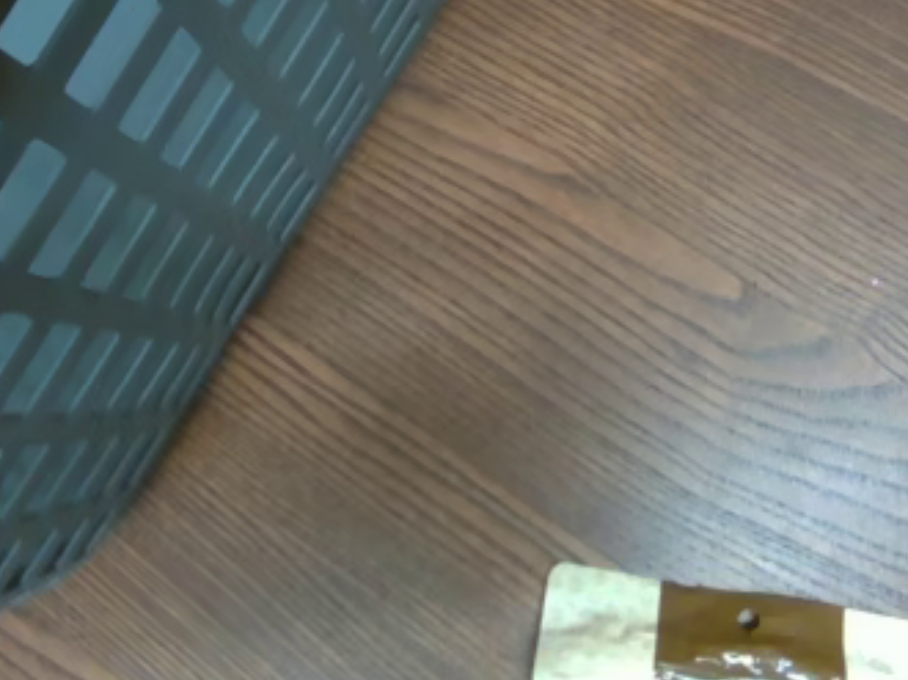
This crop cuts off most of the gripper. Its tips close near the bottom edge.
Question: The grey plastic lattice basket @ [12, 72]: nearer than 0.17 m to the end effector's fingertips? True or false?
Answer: True

